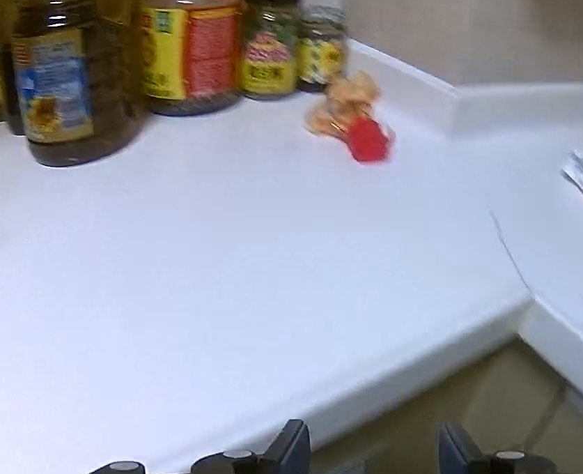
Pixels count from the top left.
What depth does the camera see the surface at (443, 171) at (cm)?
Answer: 46.9 centimeters.
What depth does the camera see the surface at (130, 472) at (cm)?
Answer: 9.1 centimeters.
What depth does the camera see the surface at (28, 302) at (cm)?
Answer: 30.9 centimeters.
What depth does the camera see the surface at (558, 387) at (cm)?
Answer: 34.5 centimeters.
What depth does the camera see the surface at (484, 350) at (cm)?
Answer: 32.8 centimeters.
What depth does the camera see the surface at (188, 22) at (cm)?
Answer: 48.4 centimeters.
